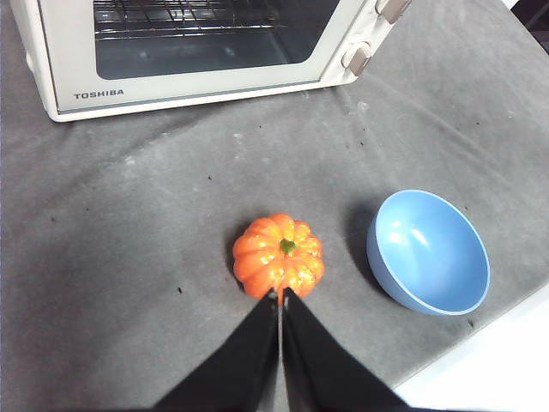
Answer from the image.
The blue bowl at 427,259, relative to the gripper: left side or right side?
right
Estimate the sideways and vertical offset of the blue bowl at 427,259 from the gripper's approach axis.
right by 16.9 centimeters and down by 14.6 centimeters
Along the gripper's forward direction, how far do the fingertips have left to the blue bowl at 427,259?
about 29.9 centimeters
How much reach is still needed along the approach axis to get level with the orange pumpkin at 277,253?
about 20.3 centimeters
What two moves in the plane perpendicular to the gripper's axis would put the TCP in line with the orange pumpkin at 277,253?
left by 0.4 centimeters and down by 8.9 centimeters
